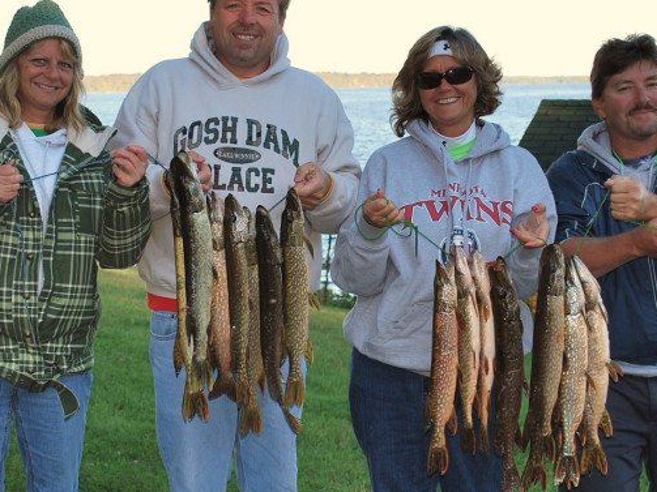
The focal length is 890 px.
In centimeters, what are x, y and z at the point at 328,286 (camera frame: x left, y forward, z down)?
(0, 2231, 101)

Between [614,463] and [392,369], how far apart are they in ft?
3.67

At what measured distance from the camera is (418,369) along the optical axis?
415 cm

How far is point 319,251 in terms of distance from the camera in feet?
14.8

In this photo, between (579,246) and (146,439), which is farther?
(146,439)

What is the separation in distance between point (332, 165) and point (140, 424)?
17.3ft

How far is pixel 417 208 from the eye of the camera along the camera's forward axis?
4.22 meters

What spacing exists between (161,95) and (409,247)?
55.6 inches

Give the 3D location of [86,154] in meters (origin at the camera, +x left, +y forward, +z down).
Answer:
(1.16, 4.24, -0.44)

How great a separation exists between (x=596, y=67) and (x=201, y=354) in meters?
2.37

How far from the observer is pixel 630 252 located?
401 centimetres

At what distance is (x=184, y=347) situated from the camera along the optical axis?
3.86 m

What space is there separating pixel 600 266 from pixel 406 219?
910mm

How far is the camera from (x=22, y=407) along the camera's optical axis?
408 cm

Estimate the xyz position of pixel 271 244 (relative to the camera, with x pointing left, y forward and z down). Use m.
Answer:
(0.25, 3.83, -0.01)

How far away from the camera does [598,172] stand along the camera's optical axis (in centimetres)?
445

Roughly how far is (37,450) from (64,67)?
71.0 inches

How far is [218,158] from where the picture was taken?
14.0ft

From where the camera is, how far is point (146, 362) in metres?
11.5
